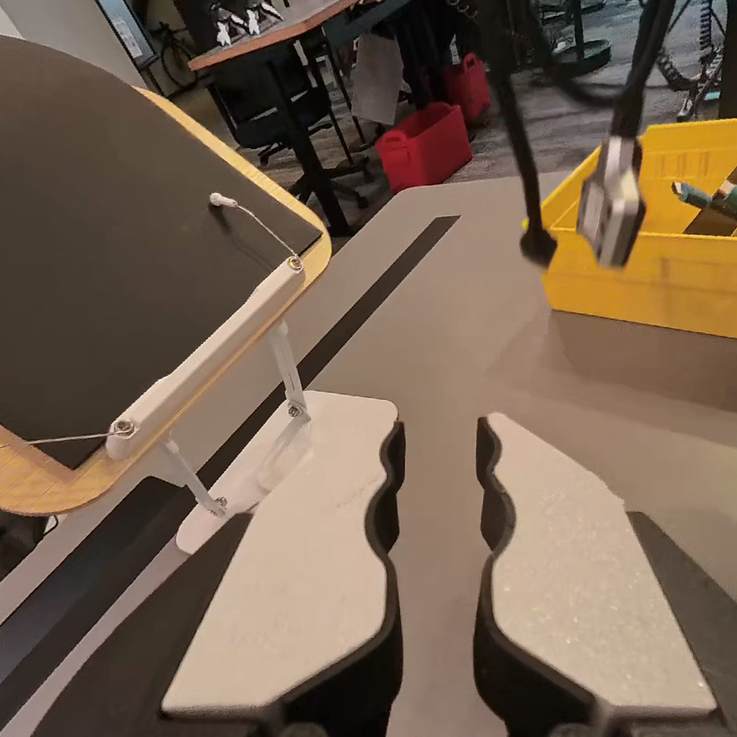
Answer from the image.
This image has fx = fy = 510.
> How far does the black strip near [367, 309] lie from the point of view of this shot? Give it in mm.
740 millimetres, roughly.
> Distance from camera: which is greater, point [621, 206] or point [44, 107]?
That would be point [44, 107].
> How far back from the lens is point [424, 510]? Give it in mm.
Estimated at 427 millimetres.
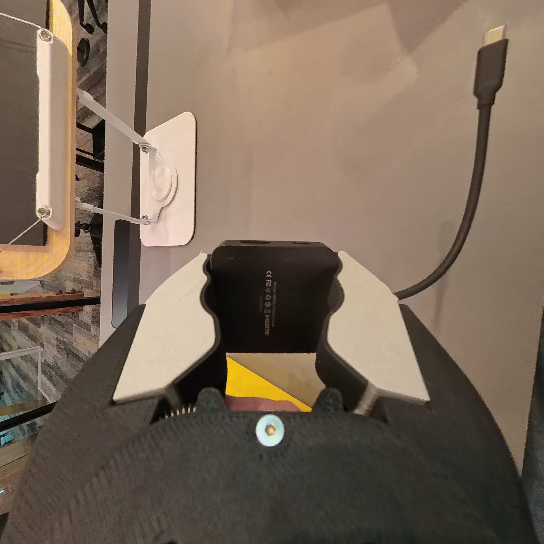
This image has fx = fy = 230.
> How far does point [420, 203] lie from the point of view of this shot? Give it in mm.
215 millimetres, roughly.
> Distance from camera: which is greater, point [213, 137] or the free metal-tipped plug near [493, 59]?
That would be point [213, 137].
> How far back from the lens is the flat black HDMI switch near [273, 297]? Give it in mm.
Estimated at 115 millimetres.
